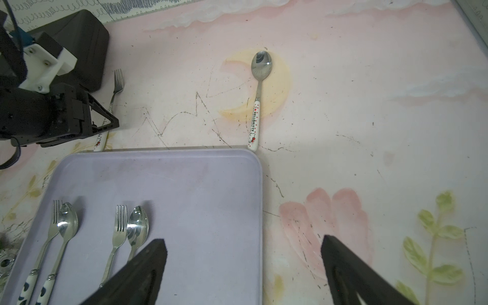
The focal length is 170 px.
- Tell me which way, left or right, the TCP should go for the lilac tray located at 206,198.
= left
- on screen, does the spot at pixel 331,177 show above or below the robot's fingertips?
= above
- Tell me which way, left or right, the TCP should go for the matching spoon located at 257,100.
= right
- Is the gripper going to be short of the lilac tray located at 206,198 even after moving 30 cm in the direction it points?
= nope
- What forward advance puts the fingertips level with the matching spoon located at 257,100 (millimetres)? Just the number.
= 224
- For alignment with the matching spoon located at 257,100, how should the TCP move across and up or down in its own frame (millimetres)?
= 23 to the right and 29 up
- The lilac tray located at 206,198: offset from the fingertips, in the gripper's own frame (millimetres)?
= 54 to the left, 84 down and 131 forward
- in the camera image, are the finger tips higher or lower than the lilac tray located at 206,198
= lower
